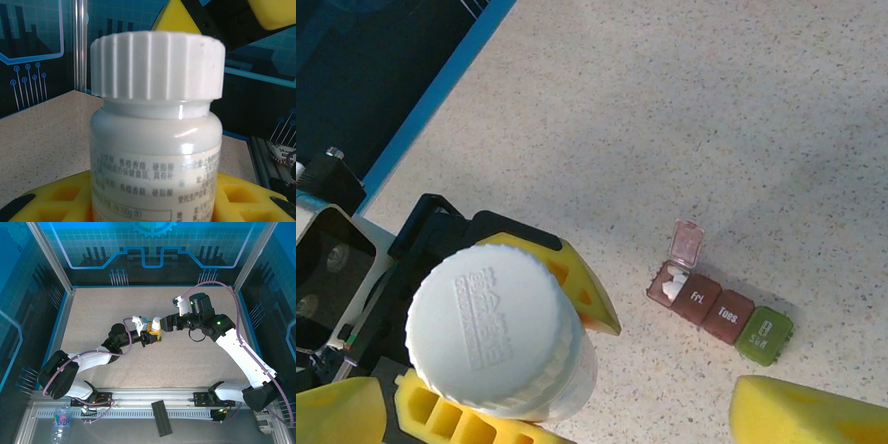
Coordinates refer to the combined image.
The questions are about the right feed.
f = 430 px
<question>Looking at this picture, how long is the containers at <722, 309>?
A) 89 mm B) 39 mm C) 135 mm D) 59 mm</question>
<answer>B)</answer>
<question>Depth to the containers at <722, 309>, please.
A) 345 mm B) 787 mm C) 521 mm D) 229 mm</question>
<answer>A)</answer>
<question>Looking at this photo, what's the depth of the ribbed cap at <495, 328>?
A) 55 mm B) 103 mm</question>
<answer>B)</answer>
